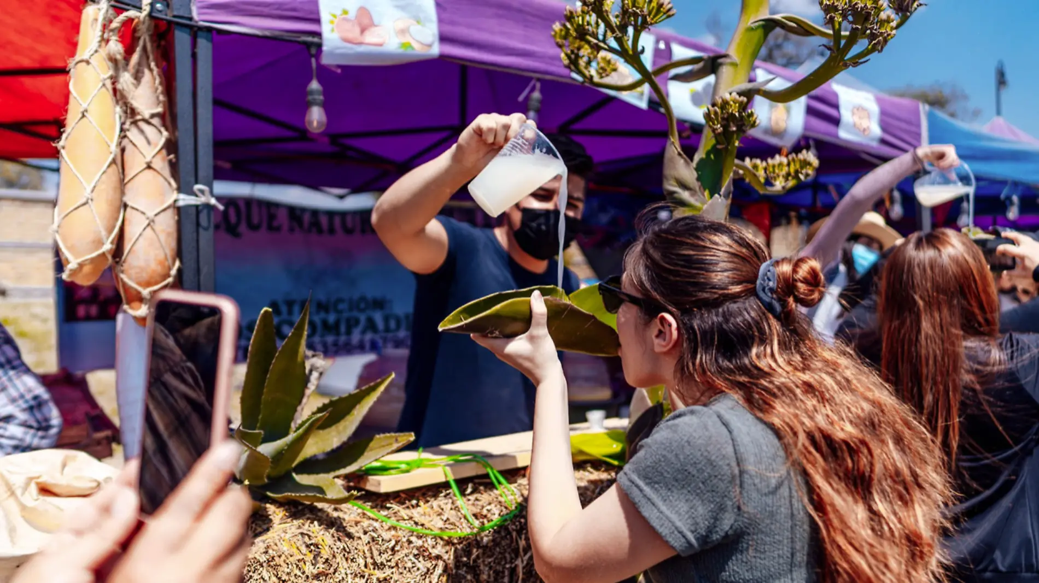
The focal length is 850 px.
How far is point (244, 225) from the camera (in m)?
3.799
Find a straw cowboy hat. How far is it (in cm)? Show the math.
Position in the image: (865, 229)
Endpoints: (809, 227), (901, 235)
Apparent size = √((901 − 809)² + (235 − 227)²) = 92 px
Actual size ≈ 31.1 cm
Depth = focal length × actual size / apparent size = 850 × 31.1 / 92 = 287.3 cm
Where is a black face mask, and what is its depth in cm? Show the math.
Position in the image: (543, 233)
Endpoints: (513, 235), (580, 226)
Apparent size = √((580 − 513)² + (235 − 226)²) = 68 px
Actual size ≈ 12.3 cm
Depth = focal length × actual size / apparent size = 850 × 12.3 / 68 = 153.8 cm
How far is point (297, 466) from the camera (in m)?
1.157
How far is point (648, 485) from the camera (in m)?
0.841
